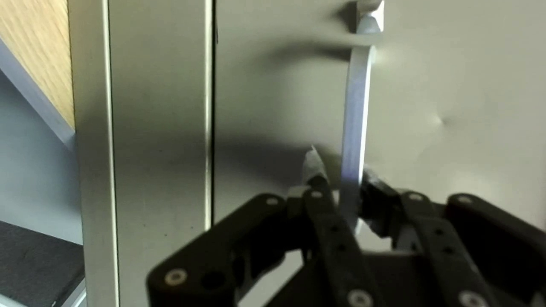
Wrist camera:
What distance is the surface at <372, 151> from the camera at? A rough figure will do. 19 centimetres
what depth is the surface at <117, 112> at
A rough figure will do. 21 centimetres
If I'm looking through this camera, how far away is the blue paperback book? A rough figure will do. not in frame
